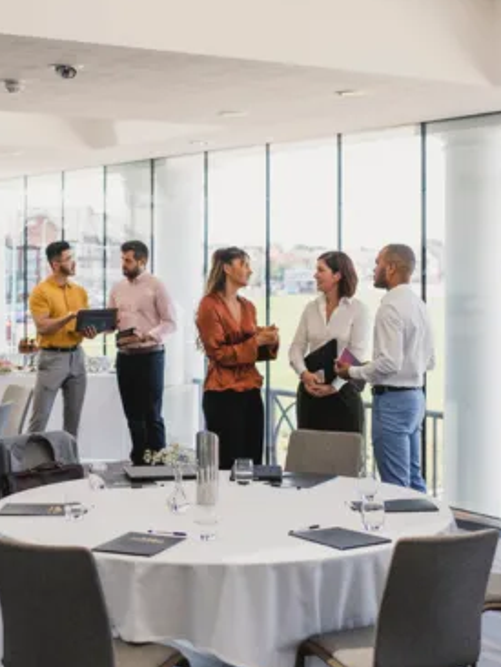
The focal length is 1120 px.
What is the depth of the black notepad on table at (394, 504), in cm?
444.1
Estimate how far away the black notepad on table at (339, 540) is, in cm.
387.7
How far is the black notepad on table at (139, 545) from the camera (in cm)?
375.8
